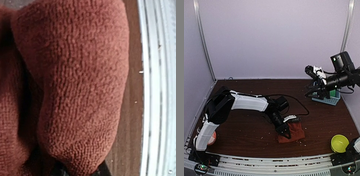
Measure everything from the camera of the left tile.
> For a student exercise: find the displacement, in the gripper frame, from the fingertips to the rust-red towel near column 73, row 82. A rough figure will do.
0 in left, 2 in up, 0 in back
